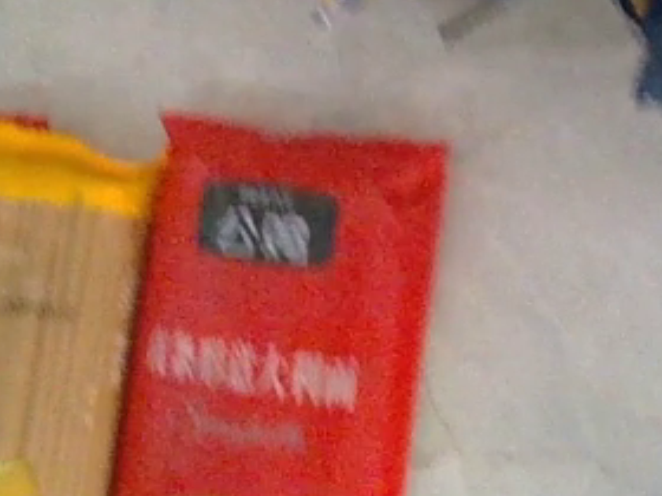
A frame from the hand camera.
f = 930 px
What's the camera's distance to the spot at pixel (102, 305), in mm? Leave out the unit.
269
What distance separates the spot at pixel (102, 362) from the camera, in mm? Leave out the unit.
268
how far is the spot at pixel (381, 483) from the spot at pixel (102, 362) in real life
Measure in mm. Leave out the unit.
84
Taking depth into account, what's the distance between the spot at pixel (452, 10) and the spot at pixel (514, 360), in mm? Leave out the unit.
105
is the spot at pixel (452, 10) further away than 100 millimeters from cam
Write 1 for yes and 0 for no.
1
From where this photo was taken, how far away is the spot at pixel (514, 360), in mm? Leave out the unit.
265
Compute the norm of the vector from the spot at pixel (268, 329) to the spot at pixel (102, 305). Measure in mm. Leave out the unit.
50
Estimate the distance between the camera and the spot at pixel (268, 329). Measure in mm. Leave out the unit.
251
